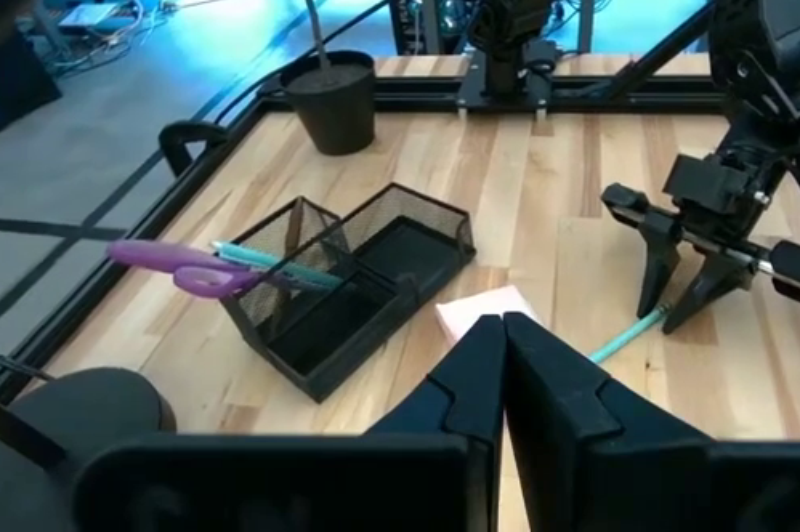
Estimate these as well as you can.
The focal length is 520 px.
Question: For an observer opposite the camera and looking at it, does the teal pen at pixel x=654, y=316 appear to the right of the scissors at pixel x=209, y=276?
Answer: no

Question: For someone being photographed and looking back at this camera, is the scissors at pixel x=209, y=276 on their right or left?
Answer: right

